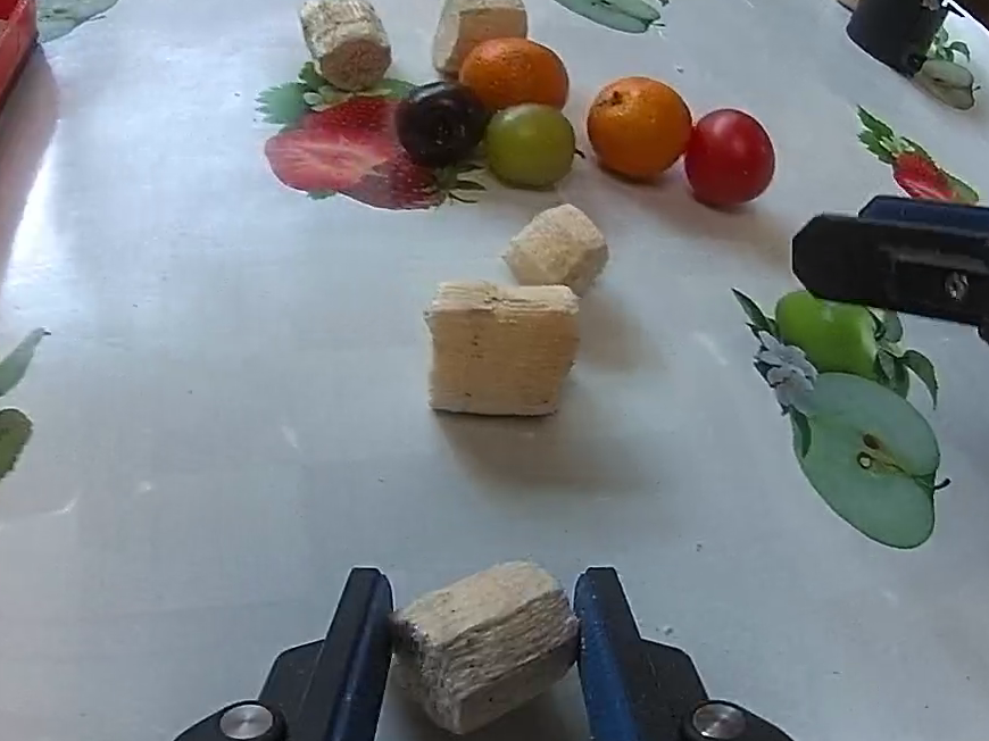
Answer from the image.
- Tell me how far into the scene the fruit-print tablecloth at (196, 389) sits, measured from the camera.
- approximately 154 millimeters
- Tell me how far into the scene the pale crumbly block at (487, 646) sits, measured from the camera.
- approximately 110 millimeters
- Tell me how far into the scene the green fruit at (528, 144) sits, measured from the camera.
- approximately 199 millimeters
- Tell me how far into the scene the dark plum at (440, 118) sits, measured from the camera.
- approximately 198 millimeters
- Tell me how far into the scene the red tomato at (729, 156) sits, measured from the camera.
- approximately 208 millimeters
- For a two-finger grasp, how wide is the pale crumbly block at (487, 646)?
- approximately 31 millimeters
